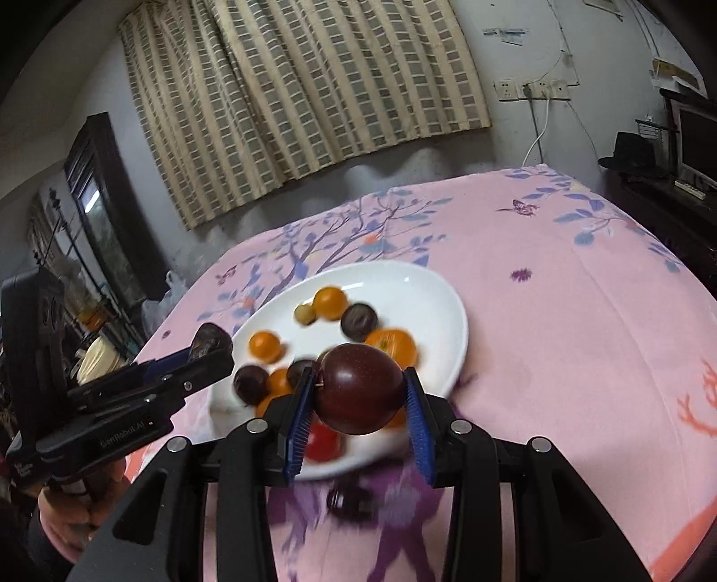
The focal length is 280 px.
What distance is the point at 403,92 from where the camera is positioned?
0.76 m

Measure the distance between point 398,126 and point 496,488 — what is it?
1055 millimetres

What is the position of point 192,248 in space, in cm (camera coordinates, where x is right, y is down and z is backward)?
(-94.9, -32.2, -133.2)

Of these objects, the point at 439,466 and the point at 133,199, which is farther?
the point at 133,199

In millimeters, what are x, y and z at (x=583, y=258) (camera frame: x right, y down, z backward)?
(252, -53, -234)

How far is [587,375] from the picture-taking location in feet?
0.49

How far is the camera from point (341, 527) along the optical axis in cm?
13.9

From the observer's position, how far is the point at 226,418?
218 millimetres

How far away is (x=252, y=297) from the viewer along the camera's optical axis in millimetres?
449

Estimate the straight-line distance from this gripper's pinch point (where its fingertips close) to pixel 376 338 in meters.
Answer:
0.09

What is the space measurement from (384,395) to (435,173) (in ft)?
3.46

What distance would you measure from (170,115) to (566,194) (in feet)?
4.74

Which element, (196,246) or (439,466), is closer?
(439,466)

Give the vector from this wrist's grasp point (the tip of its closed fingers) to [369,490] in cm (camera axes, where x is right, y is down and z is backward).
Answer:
(0.5, 8.8, -2.6)

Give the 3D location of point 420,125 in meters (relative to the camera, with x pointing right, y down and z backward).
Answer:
(0.195, -0.582, -0.740)

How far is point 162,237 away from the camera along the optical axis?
131.3 centimetres

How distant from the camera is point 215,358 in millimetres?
152

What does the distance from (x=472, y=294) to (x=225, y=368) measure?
0.24m

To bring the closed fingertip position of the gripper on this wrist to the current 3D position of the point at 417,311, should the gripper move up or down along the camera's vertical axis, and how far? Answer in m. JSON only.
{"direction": "up", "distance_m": 0.030}

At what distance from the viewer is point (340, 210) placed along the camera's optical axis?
2.063 feet

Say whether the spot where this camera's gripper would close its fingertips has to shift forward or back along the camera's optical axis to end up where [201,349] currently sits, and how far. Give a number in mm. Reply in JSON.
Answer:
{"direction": "forward", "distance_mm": 36}

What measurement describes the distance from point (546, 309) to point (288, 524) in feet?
0.92

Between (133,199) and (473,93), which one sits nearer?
(473,93)

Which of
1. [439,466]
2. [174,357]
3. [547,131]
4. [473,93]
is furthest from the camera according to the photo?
[547,131]

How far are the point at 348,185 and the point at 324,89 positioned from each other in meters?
0.42

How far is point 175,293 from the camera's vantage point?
1.14 meters

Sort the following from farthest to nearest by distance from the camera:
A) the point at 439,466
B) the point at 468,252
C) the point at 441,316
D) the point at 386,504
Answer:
the point at 468,252
the point at 441,316
the point at 386,504
the point at 439,466
